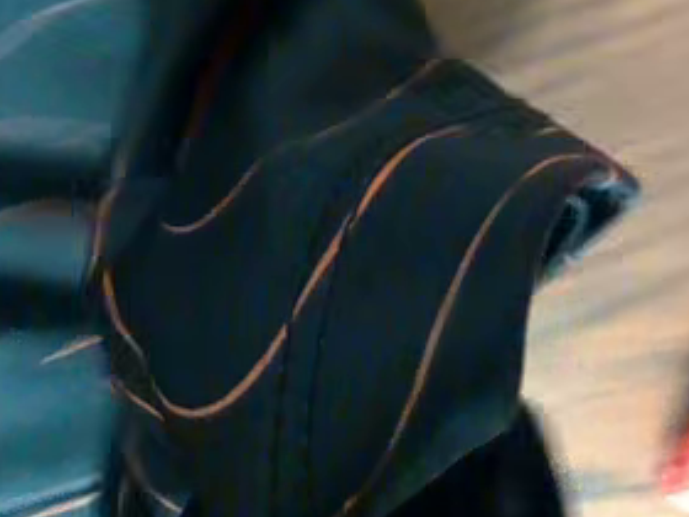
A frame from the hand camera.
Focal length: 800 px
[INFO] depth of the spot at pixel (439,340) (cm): 9.0
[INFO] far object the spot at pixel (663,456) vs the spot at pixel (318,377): spot at pixel (663,456)
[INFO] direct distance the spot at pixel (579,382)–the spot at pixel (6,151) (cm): 13.5
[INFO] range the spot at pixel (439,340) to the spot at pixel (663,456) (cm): 14.1
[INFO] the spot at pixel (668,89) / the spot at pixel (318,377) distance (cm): 10.7
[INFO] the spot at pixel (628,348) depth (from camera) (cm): 18.9
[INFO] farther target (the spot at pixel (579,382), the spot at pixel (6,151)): spot at pixel (579,382)
